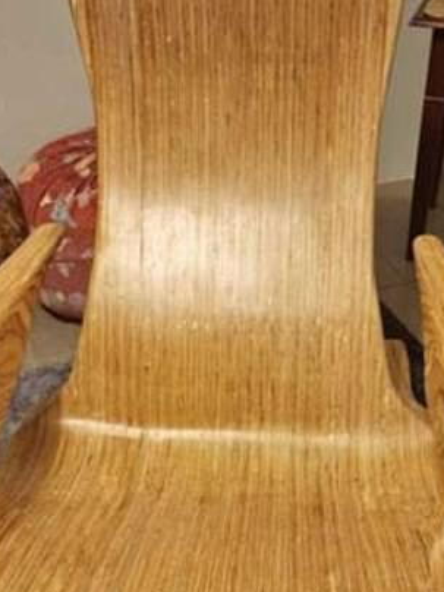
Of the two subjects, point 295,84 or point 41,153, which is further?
point 41,153

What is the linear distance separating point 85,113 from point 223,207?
107 cm

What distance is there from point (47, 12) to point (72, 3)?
93 cm

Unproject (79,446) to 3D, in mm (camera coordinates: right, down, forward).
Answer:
(-161, 171, 944)

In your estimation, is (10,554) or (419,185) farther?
(419,185)

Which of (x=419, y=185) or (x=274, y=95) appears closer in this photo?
(x=274, y=95)

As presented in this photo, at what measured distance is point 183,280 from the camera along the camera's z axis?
3.28ft

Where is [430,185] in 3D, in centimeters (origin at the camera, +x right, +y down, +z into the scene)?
(45, -24, 183)

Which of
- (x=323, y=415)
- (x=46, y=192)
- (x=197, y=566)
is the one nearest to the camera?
(x=197, y=566)

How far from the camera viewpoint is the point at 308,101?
0.98 metres

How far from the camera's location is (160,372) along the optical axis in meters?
0.98

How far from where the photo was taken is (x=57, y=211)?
1.67 m

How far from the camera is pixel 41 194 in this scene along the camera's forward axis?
5.65 ft

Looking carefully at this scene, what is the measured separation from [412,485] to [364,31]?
0.50 metres

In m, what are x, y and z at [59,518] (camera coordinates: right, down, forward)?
(-0.16, 0.22, 0.80)

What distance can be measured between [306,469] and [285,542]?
0.15 m

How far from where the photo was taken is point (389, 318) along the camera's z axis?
5.63 ft

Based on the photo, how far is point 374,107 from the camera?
974 millimetres

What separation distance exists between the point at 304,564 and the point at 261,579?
5 cm

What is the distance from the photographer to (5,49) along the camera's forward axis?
73.8 inches

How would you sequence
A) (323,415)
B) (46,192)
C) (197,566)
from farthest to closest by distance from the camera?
(46,192), (323,415), (197,566)

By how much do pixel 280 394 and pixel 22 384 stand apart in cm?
71

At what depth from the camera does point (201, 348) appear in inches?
38.8
